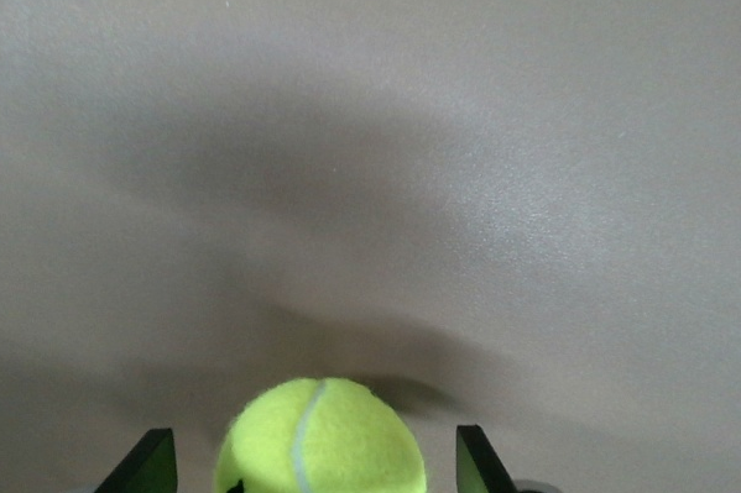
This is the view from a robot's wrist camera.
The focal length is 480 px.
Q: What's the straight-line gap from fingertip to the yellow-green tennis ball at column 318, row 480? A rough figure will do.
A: 1 inch
